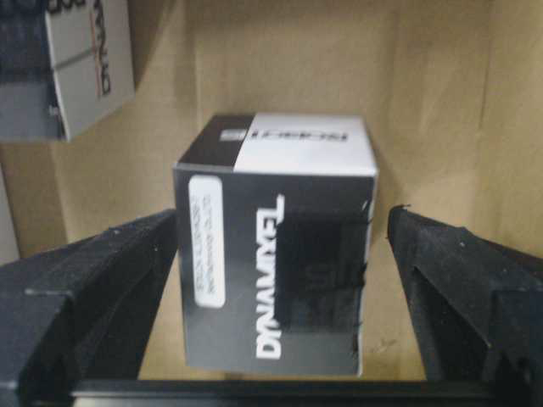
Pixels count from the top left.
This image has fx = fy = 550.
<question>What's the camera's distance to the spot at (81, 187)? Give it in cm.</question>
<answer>19.2 cm.</answer>
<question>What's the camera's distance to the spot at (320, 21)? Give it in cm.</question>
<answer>16.4 cm.</answer>
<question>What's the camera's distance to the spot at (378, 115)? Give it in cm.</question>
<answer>17.4 cm.</answer>
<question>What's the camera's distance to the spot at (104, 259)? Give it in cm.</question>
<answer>10.7 cm.</answer>
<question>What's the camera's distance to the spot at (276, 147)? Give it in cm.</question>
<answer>14.3 cm.</answer>
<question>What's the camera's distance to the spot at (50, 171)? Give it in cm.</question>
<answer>19.1 cm.</answer>
